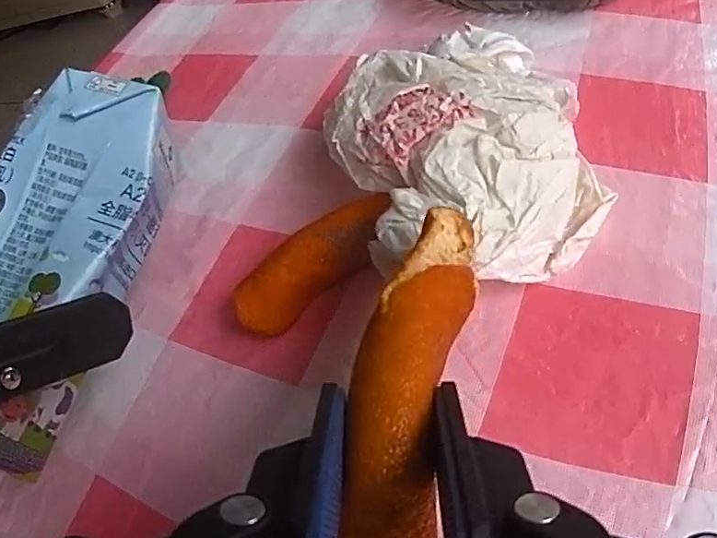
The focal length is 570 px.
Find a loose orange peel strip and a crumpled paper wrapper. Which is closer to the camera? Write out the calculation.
Loose orange peel strip: pixel (311, 269), depth ~ 17.6 cm
Crumpled paper wrapper: pixel (482, 162), depth ~ 15.5 cm
Compare the depths: 15.5 < 17.6
Closer to the camera: crumpled paper wrapper
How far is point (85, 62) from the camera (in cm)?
136.6
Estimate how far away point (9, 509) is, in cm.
15.7
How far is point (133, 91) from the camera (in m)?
0.158
